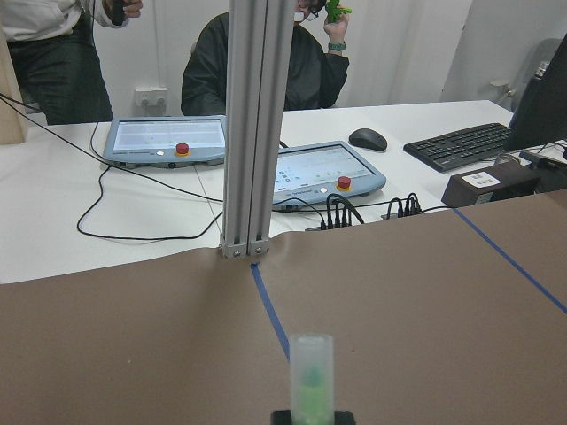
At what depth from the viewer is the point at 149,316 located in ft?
1.62

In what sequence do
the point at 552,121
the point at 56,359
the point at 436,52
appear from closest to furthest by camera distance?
the point at 56,359
the point at 552,121
the point at 436,52

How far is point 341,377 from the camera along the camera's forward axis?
453mm

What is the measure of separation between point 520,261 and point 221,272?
46.7 cm

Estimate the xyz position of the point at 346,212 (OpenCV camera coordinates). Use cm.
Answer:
(12.2, -0.3, 78.9)

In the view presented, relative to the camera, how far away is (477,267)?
24.64 inches

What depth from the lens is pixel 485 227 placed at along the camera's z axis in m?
0.71

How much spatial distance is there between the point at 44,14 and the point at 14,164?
1.758ft

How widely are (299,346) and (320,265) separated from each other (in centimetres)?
44.9

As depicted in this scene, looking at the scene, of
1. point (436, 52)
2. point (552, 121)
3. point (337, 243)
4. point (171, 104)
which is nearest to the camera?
point (337, 243)

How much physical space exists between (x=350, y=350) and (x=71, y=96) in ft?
3.66

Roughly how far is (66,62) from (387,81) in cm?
187.6

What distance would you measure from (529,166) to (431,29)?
141.9 centimetres

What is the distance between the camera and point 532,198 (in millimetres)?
806

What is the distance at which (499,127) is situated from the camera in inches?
52.30

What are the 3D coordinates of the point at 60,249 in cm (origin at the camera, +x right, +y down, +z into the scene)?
(-39.0, 6.1, 71.8)

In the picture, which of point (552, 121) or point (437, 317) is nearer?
point (437, 317)

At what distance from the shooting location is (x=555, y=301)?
0.58m

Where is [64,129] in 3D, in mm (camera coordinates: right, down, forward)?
(-567, -219, 1061)

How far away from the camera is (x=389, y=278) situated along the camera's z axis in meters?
0.59

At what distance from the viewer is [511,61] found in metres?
2.26

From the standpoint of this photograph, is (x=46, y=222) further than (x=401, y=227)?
Yes

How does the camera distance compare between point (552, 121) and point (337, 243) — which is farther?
point (552, 121)
